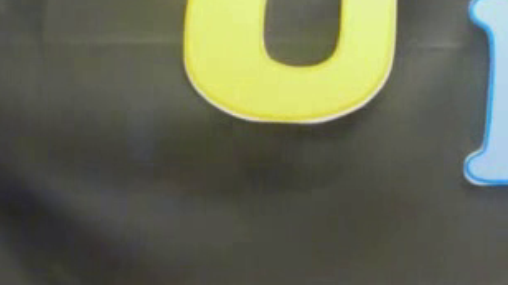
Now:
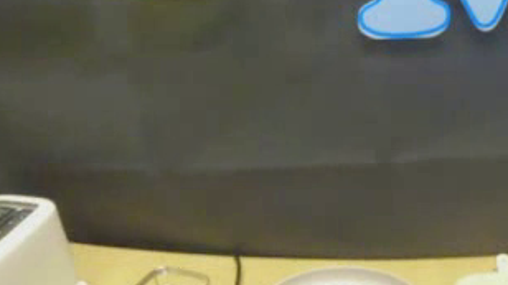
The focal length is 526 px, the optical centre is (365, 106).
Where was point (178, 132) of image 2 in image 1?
[285, 258]
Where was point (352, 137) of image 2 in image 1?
[451, 267]
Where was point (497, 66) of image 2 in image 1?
out of view
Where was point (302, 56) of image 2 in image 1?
[414, 195]
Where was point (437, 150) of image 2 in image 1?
out of view
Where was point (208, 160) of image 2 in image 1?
out of view
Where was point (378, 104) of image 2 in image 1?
[477, 238]
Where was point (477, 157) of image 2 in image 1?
out of view
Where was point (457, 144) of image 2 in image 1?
out of view
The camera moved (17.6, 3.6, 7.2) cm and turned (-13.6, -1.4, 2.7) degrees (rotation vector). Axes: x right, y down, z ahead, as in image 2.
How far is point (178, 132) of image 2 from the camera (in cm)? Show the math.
Same point in image 1: (285, 258)
Lens distortion: too large to triangulate
Depth by eye ~ 72.6 cm
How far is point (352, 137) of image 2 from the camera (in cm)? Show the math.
Same point in image 1: (451, 267)
Lens distortion: too large to triangulate
Depth by eye ~ 72.8 cm
